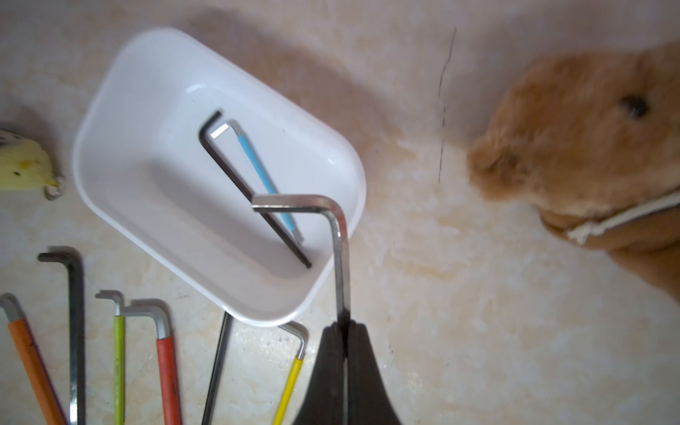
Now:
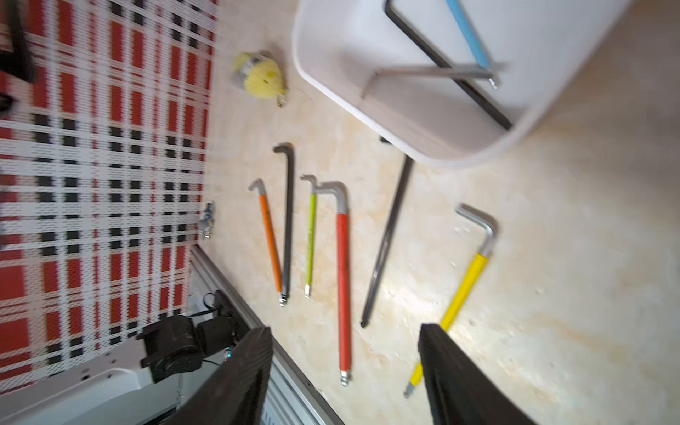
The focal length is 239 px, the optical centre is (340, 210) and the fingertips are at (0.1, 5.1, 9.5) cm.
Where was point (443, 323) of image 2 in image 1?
[276, 419]
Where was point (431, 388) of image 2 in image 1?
out of view
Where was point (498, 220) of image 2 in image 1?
[307, 329]
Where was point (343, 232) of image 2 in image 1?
[166, 358]
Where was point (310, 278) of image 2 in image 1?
[122, 418]
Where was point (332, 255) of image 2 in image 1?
[154, 383]
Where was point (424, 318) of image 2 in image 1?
[260, 418]
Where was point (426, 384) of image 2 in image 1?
out of view
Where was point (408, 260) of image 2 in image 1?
[243, 372]
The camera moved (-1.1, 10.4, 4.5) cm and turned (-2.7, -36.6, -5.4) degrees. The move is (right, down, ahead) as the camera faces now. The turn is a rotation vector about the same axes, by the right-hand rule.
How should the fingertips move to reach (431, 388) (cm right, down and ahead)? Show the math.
Same point in image 1: out of view, so can't triangulate
Depth ≈ 7.9 cm
Right of the camera ≈ 3.0 cm
Down from the camera ≈ 5.5 cm
Offset = (right, down, depth) - fingertips = (3.0, 5.5, 7.9) - (0.1, 5.1, 9.5) = (2.9, 0.4, -1.6) cm
Between the fingers? maybe
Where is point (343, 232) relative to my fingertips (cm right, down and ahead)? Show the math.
Same point in image 1: (166, 358)
Lens distortion: small, but non-square pixels can throw off triangulation
Depth ≈ 29.1 cm
Right of the camera ≈ 0.4 cm
Down from the camera ≈ 2.5 cm
Offset = (right, down, depth) - fingertips = (0.4, 2.5, 29.1) - (0.1, 5.1, 9.5) = (0.3, -2.6, 19.6) cm
Between the fingers? no
